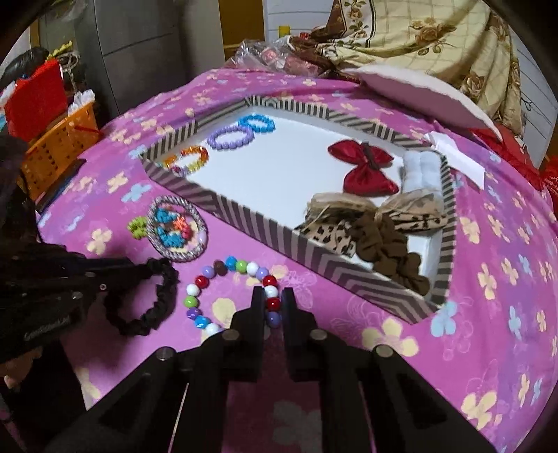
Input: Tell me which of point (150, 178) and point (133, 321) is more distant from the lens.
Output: My answer is point (150, 178).
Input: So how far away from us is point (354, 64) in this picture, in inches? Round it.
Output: Point (354, 64) sits about 22 inches away.
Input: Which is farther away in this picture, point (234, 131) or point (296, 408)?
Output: point (234, 131)
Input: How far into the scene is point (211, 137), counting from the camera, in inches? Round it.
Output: Depth: 11 inches.
